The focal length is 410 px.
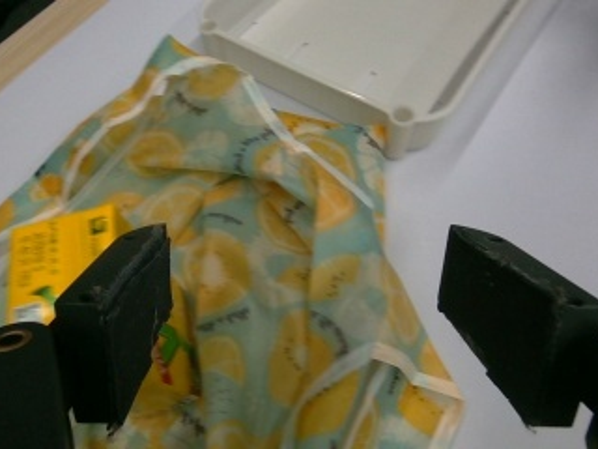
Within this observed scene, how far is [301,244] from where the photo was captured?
0.218m

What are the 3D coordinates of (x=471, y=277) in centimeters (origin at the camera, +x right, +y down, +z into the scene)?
(3.7, 1.2, 9.1)

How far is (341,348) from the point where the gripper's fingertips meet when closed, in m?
0.072

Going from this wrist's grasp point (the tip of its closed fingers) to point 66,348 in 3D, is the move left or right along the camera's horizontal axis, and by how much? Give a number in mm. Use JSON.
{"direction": "left", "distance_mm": 41}

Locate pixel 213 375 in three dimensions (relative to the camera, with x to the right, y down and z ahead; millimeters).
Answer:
(-37, 64, 171)

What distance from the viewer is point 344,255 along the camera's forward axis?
19.5 cm

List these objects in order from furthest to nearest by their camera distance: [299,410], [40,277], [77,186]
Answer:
1. [77,186]
2. [299,410]
3. [40,277]

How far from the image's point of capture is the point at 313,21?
13.76 inches

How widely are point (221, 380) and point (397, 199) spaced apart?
0.159 meters

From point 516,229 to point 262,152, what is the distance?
16.1cm

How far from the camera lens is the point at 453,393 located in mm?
202

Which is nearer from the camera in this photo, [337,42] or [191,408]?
[191,408]

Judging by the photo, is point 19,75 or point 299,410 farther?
point 19,75

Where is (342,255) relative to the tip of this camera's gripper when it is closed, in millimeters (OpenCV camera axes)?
(18, 8, 82)

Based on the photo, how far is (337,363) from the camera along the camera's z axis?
16.5 cm

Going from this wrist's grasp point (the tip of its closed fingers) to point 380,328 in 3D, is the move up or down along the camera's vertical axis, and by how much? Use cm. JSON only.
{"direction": "down", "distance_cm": 3.9}

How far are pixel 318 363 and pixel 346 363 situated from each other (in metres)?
0.013

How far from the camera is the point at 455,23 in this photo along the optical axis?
1.116 feet

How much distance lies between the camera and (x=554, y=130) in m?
0.288

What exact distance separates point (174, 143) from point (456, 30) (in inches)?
9.67

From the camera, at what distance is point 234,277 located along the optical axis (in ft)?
0.678

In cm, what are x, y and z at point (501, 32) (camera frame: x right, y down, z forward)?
(13.5, -12.9, 28.0)

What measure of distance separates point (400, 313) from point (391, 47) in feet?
0.752

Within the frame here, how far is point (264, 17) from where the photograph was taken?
354 millimetres

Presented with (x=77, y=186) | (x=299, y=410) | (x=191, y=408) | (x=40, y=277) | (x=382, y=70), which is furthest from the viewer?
(x=382, y=70)

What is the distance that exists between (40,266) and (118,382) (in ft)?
0.299
